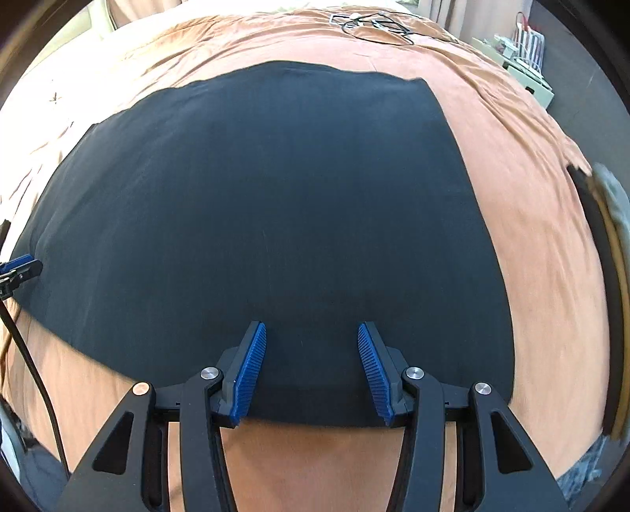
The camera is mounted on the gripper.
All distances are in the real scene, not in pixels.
Measure how far the spot at [297, 109] and the spot at [184, 289] are from each other.
=> around 17.1 cm
The spot at [370, 371] is how far from the spot at [284, 93]?
=> around 23.8 cm
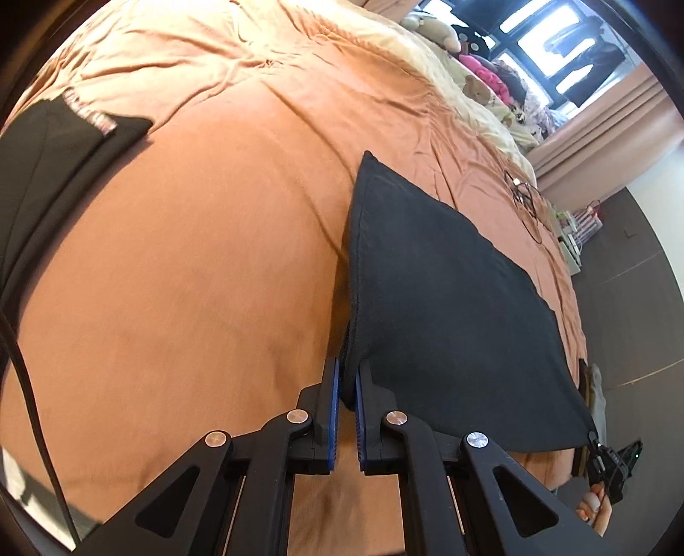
Measure how far the spot at [204, 325] and the spot at [321, 223] are from each other.
=> around 14.7 cm
The spot at [335, 187] is how far from the spot at [273, 341]?
=> around 18.9 cm
